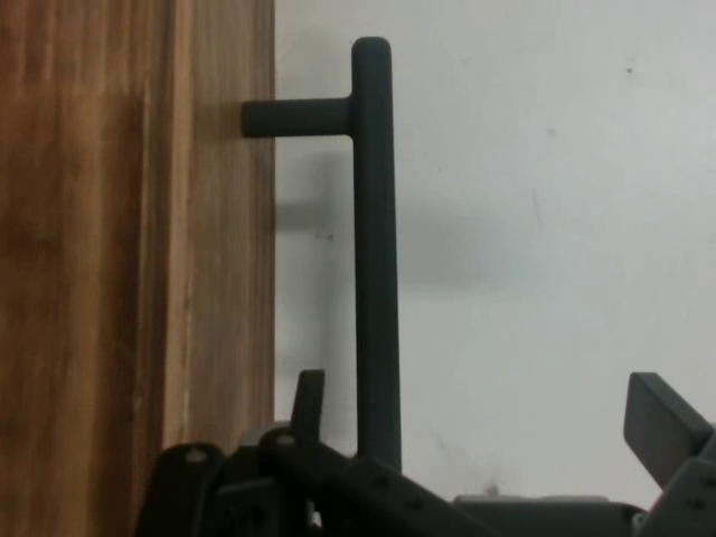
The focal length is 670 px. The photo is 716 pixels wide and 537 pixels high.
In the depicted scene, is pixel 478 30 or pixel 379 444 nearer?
pixel 379 444

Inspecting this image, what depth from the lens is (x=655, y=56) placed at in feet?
1.044

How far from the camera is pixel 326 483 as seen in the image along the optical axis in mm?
111

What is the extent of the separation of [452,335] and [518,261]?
0.149 ft

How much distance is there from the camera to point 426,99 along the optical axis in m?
0.329

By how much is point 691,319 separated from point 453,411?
111 mm

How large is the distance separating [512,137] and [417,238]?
6.6 cm

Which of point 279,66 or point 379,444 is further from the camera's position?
point 279,66

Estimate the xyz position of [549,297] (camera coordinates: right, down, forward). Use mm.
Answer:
(86, 13, 307)

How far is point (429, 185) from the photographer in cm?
32.2

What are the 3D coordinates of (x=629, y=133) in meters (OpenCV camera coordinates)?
(0.124, -0.062, 0.313)

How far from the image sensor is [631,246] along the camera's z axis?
0.305m

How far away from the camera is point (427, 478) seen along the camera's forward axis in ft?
0.994

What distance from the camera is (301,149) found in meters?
0.334

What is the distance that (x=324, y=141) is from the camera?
1.092 ft

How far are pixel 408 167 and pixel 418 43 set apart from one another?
63 millimetres

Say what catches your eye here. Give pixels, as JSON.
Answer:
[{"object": "handle bar", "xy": [377, 223]}]

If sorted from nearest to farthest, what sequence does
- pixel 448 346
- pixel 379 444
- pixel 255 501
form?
pixel 255 501
pixel 379 444
pixel 448 346
